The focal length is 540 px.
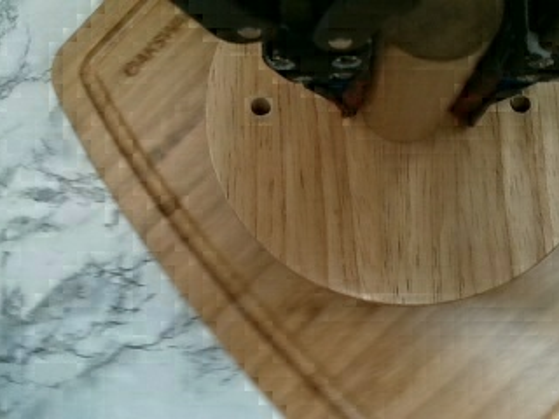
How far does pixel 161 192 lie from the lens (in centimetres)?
24.9

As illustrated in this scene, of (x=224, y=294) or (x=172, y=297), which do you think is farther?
(x=172, y=297)

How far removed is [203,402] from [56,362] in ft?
0.26

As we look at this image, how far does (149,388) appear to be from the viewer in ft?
0.84

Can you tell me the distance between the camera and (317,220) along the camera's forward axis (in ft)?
0.60

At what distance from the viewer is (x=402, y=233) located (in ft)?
0.59

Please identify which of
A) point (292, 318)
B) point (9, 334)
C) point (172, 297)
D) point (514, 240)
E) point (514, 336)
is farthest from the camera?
point (9, 334)

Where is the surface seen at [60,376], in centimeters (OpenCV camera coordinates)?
(-10.7, 8.1, 27.0)

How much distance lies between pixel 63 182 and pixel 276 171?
5.86 inches

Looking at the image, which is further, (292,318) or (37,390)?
(37,390)

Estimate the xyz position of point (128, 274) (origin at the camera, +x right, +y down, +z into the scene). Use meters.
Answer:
(-0.074, 0.032, 0.268)

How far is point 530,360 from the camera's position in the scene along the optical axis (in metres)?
0.20

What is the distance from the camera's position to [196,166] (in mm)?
246

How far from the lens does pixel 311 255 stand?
0.18 m

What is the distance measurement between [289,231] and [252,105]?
47mm

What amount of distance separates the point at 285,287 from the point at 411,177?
7.7cm

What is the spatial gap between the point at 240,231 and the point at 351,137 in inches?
2.97

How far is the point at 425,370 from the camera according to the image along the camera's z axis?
208 millimetres

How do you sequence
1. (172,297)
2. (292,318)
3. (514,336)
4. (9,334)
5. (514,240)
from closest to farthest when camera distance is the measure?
(514,240) → (514,336) → (292,318) → (172,297) → (9,334)

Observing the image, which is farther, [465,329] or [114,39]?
[114,39]

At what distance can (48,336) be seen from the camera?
0.903ft

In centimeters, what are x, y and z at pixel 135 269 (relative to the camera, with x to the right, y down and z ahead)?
(-7.0, 2.9, 26.7)

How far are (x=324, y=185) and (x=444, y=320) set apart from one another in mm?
75
